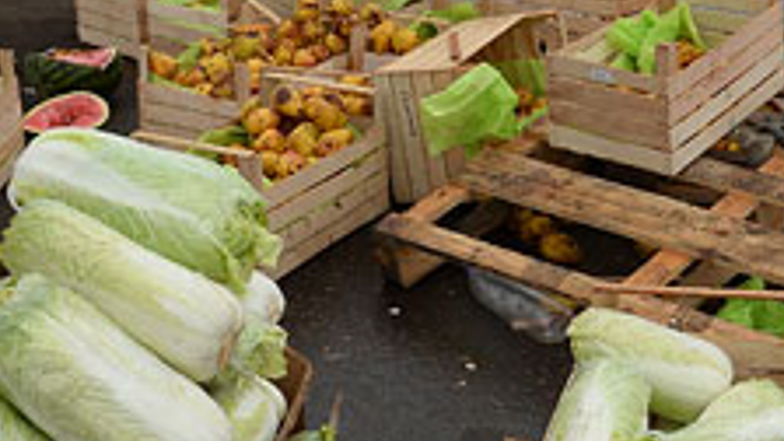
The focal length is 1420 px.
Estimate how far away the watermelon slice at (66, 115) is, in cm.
637.5
